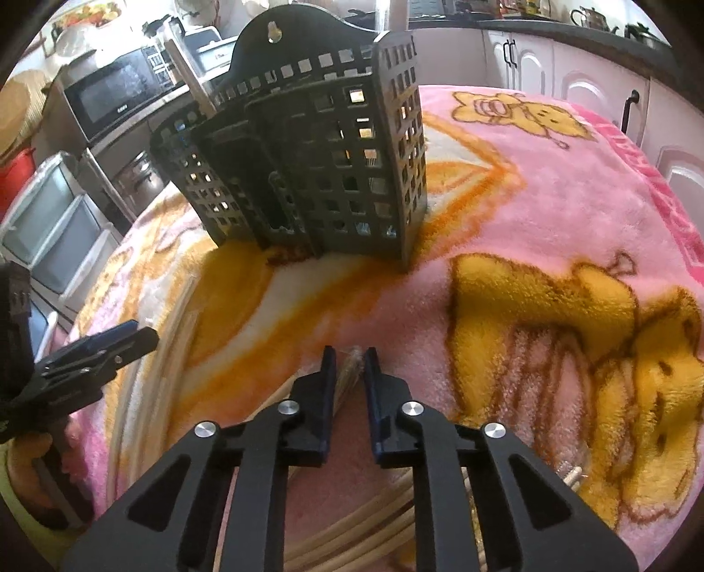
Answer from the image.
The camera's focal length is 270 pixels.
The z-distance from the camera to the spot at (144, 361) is 6.5 in.
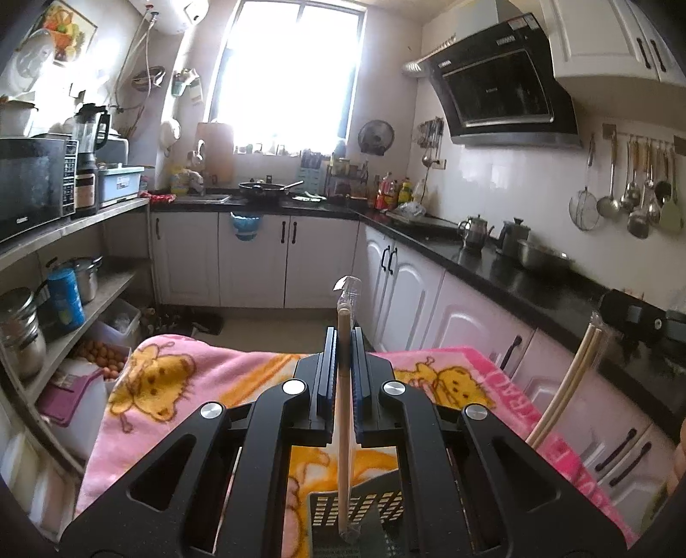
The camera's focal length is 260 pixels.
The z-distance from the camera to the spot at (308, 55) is 63.7 in.
